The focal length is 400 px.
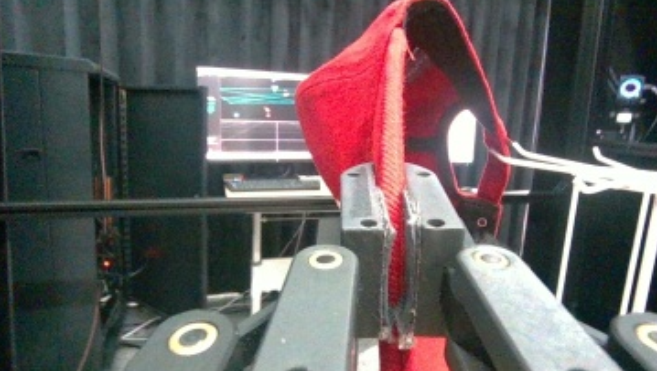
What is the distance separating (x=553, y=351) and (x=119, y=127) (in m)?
1.740

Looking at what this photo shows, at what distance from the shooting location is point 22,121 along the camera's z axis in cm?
117.8

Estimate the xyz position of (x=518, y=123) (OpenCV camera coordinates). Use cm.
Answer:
(114.5, -37.4, 232.6)

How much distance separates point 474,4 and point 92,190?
2068 millimetres

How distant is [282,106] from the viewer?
61.20 inches

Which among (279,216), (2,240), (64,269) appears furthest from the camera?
(279,216)

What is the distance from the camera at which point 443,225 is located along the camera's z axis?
8.0 cm

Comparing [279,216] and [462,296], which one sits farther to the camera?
[279,216]

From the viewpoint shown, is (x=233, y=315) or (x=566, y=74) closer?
(x=566, y=74)

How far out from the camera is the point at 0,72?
3.240ft

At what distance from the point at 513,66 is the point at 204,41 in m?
1.705

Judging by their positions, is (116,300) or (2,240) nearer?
(2,240)

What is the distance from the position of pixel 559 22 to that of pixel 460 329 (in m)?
1.687

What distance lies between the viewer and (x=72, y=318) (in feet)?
4.298

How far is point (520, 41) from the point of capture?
2.253 m

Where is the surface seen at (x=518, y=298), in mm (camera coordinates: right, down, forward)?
(30, 18, 61)

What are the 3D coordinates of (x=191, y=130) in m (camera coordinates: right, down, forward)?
(-0.493, -0.199, 1.459)

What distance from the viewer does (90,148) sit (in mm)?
1224

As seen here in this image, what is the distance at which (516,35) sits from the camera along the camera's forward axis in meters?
2.248

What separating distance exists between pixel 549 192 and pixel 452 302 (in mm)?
1439

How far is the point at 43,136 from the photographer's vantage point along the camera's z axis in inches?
47.02

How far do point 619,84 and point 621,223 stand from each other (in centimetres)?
46.7

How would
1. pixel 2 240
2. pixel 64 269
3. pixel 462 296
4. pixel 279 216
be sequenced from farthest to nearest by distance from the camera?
1. pixel 279 216
2. pixel 64 269
3. pixel 2 240
4. pixel 462 296
